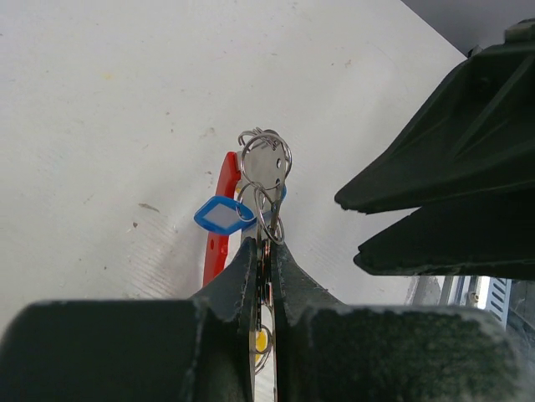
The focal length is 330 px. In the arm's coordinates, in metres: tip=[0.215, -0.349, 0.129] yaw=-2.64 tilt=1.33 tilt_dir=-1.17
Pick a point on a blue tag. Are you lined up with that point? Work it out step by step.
Blue tag: at (220, 213)
Going straight down, the gripper lands at: (268, 244)
Gap right in the picture ≈ -0.020 m
Gap up in the picture ≈ 0.017 m
Picture right, in the arm's axes = (cos(yaw), sin(yaw)) = (cos(-2.64), sin(-2.64)) = (-0.877, -0.481)
Picture up, in the arm's axes = (-sin(yaw), cos(yaw)) = (0.481, -0.877)
Move = gap right × picture right + gap up × picture up = -0.020 × (-0.877, -0.481) + 0.017 × (0.481, -0.877) = (0.026, -0.005) m
Target = tip + move = (0.215, -0.349) + (0.026, -0.005) = (0.241, -0.354) m
Length of the move = √(0.026² + (-0.005)²) = 0.026 m
Lined up (within 0.02 m)? 0.026 ≥ 0.02, so no
